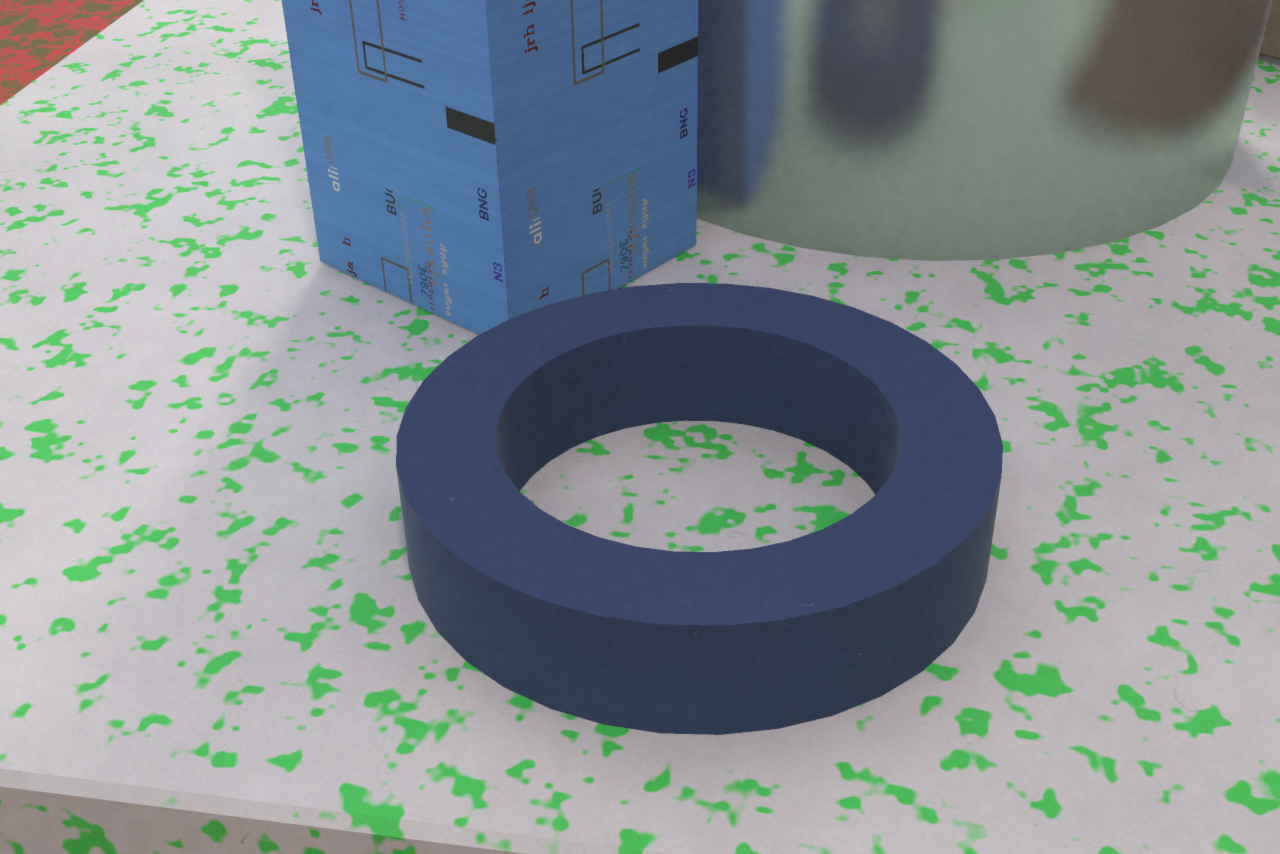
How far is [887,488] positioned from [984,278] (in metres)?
0.131

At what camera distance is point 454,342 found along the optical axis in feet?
1.181

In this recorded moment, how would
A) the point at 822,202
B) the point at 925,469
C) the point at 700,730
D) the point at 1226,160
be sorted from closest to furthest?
the point at 700,730 → the point at 925,469 → the point at 822,202 → the point at 1226,160

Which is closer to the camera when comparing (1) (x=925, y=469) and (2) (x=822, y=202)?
(1) (x=925, y=469)

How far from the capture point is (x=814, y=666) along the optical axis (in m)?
0.248

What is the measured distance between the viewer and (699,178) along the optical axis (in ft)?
1.330

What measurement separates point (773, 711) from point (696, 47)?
0.183 meters

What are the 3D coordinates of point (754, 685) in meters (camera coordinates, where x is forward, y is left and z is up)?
(0.247, -0.019, -0.042)

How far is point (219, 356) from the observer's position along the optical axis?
1.169 ft

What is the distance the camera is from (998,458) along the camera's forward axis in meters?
0.275

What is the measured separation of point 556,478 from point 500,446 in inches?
0.97

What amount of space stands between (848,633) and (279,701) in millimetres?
98

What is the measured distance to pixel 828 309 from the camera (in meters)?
0.322

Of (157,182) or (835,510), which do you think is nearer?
(835,510)

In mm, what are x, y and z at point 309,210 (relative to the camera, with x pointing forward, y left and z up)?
(421, 92, 60)

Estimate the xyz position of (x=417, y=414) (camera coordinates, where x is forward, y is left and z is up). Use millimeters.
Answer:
(290, 43, 2)

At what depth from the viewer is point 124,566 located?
292 millimetres

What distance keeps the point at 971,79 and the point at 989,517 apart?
13.9cm

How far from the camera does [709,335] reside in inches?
12.53

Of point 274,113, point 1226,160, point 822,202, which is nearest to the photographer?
point 822,202

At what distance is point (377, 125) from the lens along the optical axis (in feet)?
1.155

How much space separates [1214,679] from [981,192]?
0.157 metres

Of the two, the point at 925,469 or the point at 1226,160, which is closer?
the point at 925,469
